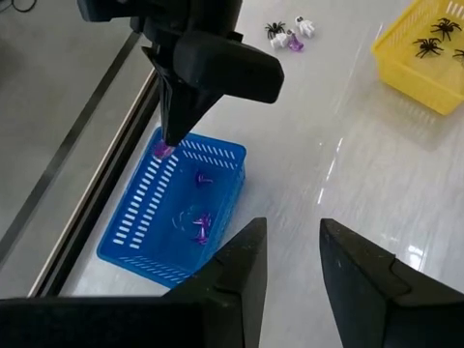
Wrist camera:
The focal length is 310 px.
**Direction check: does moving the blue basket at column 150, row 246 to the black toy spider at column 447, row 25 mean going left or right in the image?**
Right

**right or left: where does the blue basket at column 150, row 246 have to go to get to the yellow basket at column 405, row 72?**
Right

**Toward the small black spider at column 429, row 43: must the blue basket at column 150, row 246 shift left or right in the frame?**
Right

